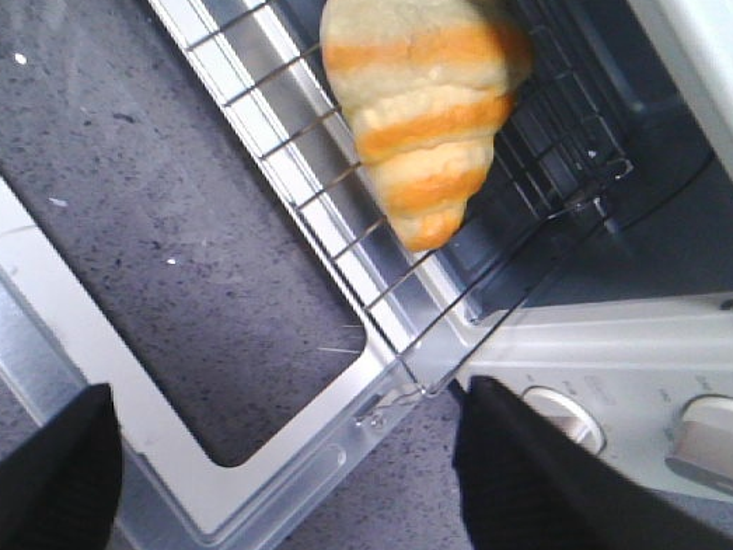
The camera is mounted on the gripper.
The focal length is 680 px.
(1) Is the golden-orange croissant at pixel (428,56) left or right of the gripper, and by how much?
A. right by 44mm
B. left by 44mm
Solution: A
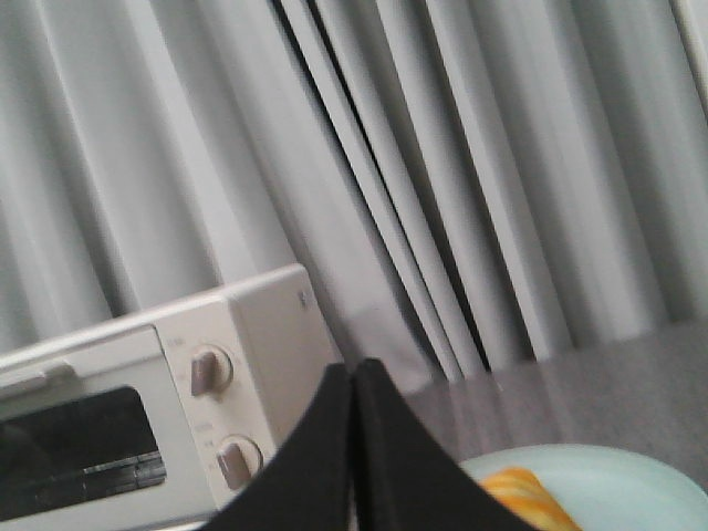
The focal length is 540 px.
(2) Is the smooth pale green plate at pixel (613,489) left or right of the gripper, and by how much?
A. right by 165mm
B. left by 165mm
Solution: A
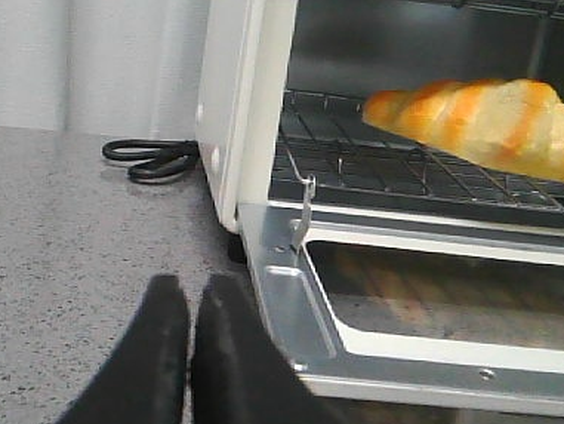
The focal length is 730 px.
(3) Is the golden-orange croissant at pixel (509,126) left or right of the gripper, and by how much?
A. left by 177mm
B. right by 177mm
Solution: B
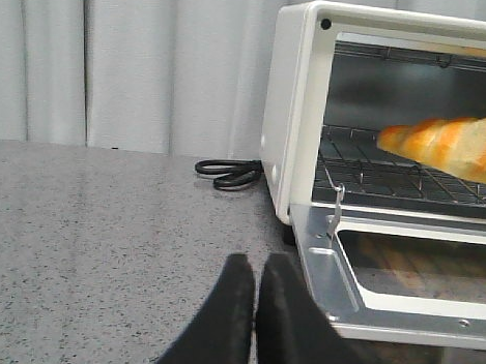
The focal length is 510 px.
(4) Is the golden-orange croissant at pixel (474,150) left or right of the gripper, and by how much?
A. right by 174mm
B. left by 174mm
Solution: A
